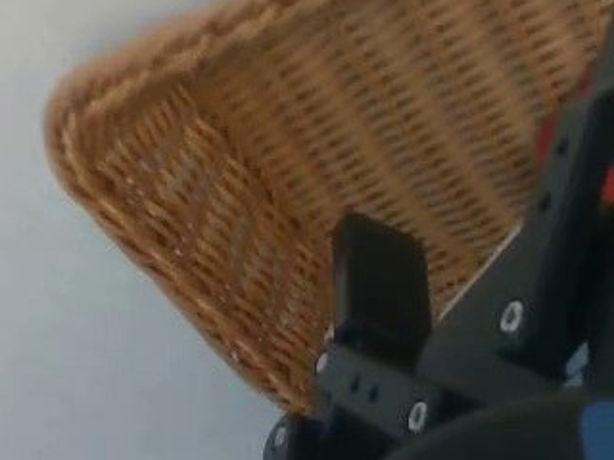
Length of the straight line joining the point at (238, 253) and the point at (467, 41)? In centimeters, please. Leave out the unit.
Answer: 11.4
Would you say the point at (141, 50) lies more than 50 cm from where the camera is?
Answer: No.
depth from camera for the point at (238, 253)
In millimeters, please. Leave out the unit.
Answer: 428
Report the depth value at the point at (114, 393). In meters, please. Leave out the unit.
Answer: 0.548
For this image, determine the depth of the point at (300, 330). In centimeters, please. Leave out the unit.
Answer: 44.6
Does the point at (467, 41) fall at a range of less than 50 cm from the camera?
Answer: Yes.
